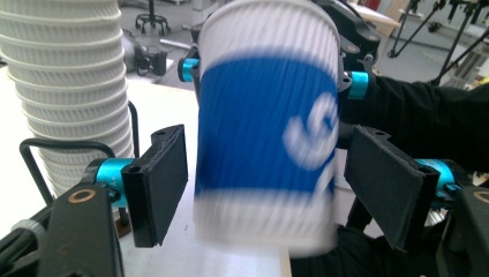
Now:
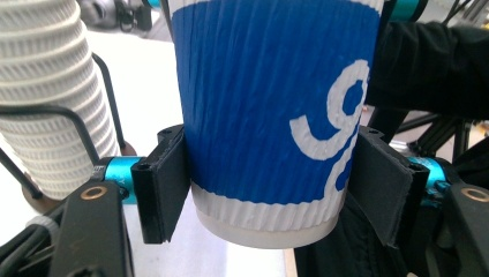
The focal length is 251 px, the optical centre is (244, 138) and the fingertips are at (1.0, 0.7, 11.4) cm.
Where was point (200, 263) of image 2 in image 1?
out of view
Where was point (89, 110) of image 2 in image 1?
[120, 146]
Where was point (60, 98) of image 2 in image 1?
[100, 136]
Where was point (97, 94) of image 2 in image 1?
[127, 133]
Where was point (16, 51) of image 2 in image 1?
[72, 100]
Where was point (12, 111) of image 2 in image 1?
[62, 145]
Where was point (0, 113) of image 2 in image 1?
[53, 146]
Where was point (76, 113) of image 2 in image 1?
[111, 148]
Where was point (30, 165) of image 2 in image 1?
[61, 192]
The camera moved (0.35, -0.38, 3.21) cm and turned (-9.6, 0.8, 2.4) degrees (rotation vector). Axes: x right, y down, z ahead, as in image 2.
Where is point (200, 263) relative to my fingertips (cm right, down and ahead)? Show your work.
In image 1: out of view, so can't triangulate
Estimated depth: about 23.2 cm
Right of the camera: about -4.2 cm
Down from the camera: about 11.7 cm
Offset = (right, down, depth) - fingertips = (-4.2, 11.7, 23.2) - (1.0, 0.7, 11.4) = (-5.2, 11.0, 11.8) cm
Between the fingers? no
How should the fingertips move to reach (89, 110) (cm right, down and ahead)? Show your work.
In image 1: (120, 146)
Lens distortion: small
With the camera's turn undone = (120, 146) rotated by (9.6, -0.8, -2.4) degrees = (114, 109)
Parallax in x = 114 - 89 = 25 px
Pixels from centre = 114 - 244 = -130 px
Depth = (focal length * move right - pixels from centre * move ahead) / parallax = (251 * 0.35 - (-130) * 3.21) / 25 = (87.85 - (-417.3)) / 25 = 505.15 / 25 = 20.2 cm
Right of the camera = (x - centre x) * depth / focal length = (89 - 244) * 20.2 / 251 = -12.5 cm
Down from the camera = (y - centre y) * depth / focal length = (110 - 138) * 20.2 / 251 = -2.3 cm
Offset = (right, down, depth) - fingertips = (-12.5, -2.3, 20.2) - (1.0, 0.7, 11.4) = (-13.5, -3.0, 8.8) cm
Between the fingers? no
